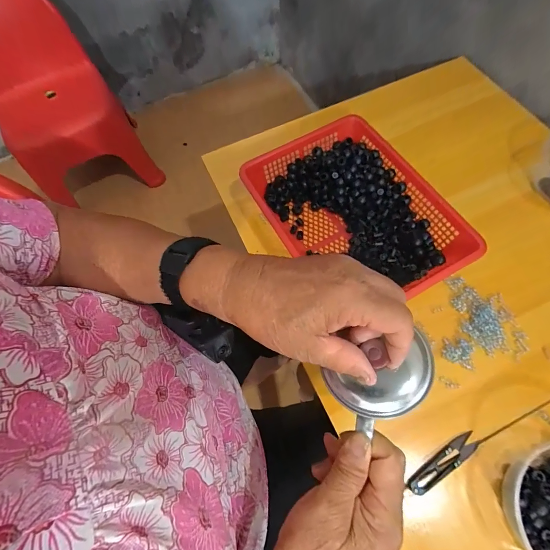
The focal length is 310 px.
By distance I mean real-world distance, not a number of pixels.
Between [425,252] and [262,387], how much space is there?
561mm

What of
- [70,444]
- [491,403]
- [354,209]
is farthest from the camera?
[354,209]

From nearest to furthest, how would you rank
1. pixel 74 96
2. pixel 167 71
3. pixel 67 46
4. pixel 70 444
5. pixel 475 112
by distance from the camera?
pixel 70 444 → pixel 475 112 → pixel 67 46 → pixel 74 96 → pixel 167 71

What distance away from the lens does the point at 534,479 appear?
1.121ft

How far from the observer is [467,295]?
438mm

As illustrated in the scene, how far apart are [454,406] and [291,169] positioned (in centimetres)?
41.2

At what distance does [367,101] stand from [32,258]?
0.593 metres

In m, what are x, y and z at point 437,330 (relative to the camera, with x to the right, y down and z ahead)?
(0.228, 0.077, 0.427)

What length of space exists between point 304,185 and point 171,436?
40.3 cm

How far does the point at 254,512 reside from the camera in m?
0.314

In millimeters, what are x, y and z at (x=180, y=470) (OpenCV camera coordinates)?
(-70, 145, 226)

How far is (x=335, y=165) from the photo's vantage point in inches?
19.26

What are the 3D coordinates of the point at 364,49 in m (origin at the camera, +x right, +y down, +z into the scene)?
(0.312, -0.786, 1.061)

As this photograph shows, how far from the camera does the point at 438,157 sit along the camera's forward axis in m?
0.551

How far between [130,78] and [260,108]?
1.845 ft

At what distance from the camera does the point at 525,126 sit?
0.565 meters

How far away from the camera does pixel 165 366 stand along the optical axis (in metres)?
0.267

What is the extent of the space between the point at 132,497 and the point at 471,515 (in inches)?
14.64

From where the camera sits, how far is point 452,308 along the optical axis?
1.432 feet

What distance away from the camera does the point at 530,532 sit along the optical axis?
1.050 feet

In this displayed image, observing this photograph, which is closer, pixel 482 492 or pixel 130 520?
pixel 130 520

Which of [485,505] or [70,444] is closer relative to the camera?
[70,444]

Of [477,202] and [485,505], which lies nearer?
[485,505]
